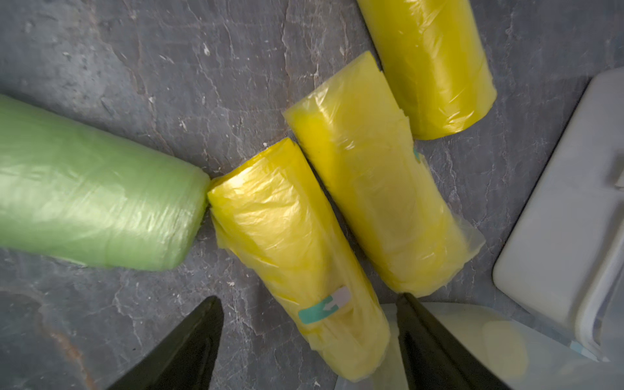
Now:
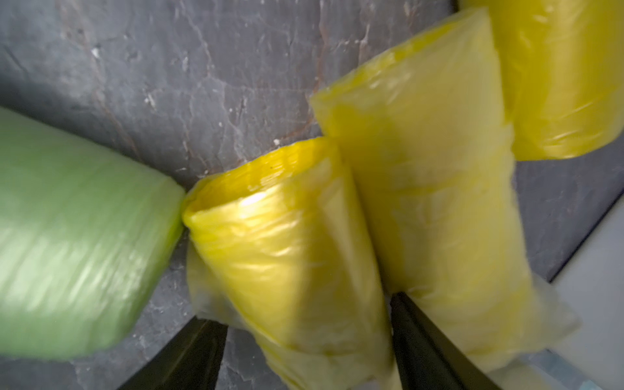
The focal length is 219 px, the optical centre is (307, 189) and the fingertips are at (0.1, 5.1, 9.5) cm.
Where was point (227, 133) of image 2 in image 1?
[232, 141]
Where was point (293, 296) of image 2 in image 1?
[279, 228]
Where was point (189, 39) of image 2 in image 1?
[205, 85]
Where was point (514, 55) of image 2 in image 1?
[407, 72]
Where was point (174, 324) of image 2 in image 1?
[202, 284]
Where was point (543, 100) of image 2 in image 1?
[432, 96]
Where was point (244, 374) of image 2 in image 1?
[256, 330]
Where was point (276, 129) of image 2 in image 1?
[264, 136]
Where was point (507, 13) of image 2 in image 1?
[397, 48]
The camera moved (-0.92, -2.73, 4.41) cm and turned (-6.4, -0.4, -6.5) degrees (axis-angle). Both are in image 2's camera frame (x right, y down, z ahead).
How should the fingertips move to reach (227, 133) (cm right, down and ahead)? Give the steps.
Match in image 1: (232, 141)
Lens distortion: small
Without the rotation = (232, 141) rotated by (6.4, 0.4, 6.5) degrees = (239, 106)
Disparity in y = 106 − 133 = -27 px
Pixels from centre = 106 − 189 = -83 px
Depth = (focal length × move down − pixels from centre × move ahead) / disparity = (219 × (-2.73) − (-83) × 4.41) / (-27) = (-597.87 − (-366.03)) / (-27) = -231.84 / (-27) = 8.6 cm
Right of the camera ≈ -3.1 cm
Down from the camera ≈ -2.0 cm
From the fingertips = (right, down, depth) − fingertips = (-3.1, -2.0, 8.6) − (0.1, 5.1, 9.5) = (-3.2, -7.1, -0.9) cm
If I closed now, would that point be between the fingertips? no
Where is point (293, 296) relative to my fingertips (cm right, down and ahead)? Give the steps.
Match in image 1: (279, 228)
Lens distortion: small
Without the rotation = (279, 228) rotated by (6.4, 0.4, 6.5) degrees = (278, 200)
Disparity in y = 200 − 296 = -96 px
Pixels from centre = 200 − 189 = 11 px
Depth = (focal length × move down − pixels from centre × move ahead) / disparity = (219 × (-2.73) − 11 × 4.41) / (-96) = (-597.87 − 48.51) / (-96) = -646.38 / (-96) = 6.7 cm
Right of the camera ≈ -0.4 cm
Down from the camera ≈ 3.1 cm
From the fingertips = (right, down, depth) − fingertips = (-0.4, 3.1, 6.7) − (0.1, 5.1, 9.5) = (-0.5, -2.0, -2.8) cm
If I closed now, would that point be between the fingertips? no
